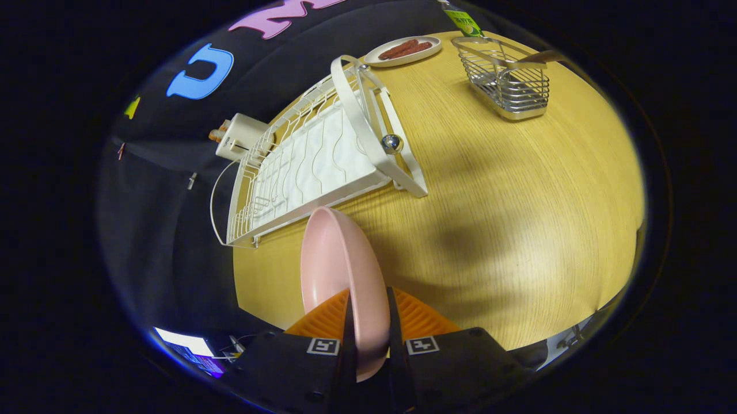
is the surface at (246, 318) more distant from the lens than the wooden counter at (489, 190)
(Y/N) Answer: Y.
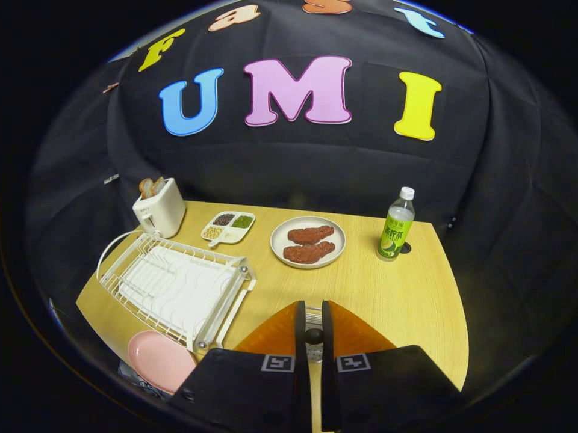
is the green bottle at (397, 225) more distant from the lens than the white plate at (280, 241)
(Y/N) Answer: N.
